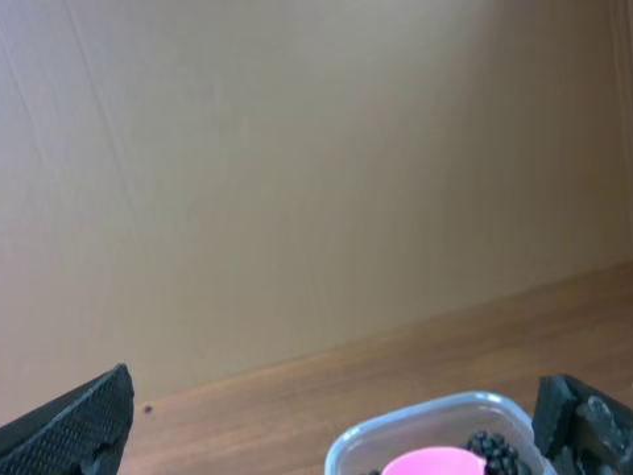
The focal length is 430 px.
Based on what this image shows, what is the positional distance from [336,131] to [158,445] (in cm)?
47.2

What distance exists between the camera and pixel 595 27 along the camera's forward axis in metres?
0.57

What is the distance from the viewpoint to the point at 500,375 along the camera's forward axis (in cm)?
48.0

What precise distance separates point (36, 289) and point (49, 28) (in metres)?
0.35

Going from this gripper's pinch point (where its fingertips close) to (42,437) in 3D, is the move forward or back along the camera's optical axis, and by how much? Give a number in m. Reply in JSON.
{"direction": "back", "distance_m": 0.025}

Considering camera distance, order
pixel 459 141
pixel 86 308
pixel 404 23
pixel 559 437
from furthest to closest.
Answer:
pixel 86 308
pixel 459 141
pixel 404 23
pixel 559 437

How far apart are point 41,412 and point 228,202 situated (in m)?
0.55

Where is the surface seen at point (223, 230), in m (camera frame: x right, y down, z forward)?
(-0.132, -0.011, 0.621)

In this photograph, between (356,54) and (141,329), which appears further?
(141,329)

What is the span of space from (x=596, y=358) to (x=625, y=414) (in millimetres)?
480

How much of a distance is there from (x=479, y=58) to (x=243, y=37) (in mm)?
322

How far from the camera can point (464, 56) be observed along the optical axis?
576 millimetres

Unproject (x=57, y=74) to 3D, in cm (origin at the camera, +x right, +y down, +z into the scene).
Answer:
(-33.5, -21.2, 57.0)

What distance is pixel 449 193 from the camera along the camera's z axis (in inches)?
24.32

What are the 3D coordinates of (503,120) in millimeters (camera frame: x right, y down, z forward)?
(268, -168, 597)

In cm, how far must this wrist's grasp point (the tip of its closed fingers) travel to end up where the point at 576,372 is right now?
46.3

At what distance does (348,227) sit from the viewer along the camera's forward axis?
2.052 feet

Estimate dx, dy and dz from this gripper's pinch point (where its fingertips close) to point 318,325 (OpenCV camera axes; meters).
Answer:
(-0.001, 0.100, 0.563)

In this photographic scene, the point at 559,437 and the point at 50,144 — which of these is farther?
the point at 50,144

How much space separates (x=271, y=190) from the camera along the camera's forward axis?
611mm

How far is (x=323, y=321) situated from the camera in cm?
65.7

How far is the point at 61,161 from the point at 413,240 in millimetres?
503

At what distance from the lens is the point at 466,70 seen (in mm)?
580

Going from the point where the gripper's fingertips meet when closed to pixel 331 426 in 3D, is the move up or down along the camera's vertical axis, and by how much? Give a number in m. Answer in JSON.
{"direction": "down", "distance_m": 0.180}

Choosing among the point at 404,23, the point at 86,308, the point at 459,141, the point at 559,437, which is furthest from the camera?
the point at 86,308

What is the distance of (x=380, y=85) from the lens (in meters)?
0.58

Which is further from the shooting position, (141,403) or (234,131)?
(141,403)
